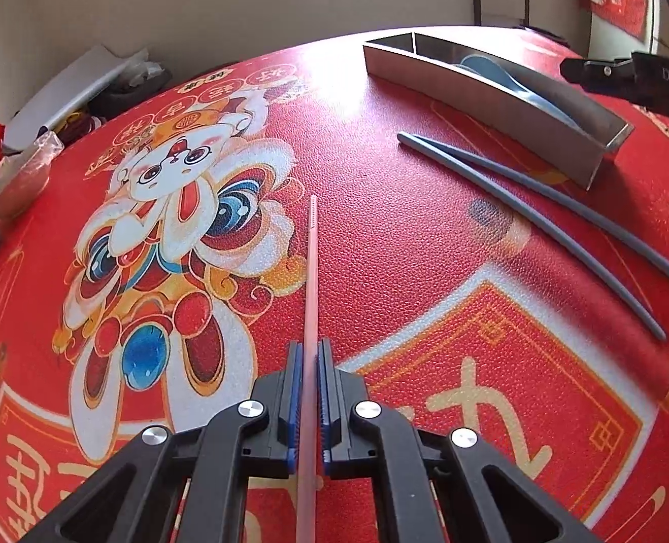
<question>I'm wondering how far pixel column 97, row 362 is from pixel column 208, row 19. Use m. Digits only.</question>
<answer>1.225</answer>
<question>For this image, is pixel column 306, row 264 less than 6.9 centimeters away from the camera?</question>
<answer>no</answer>
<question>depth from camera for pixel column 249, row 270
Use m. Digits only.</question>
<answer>0.165</answer>
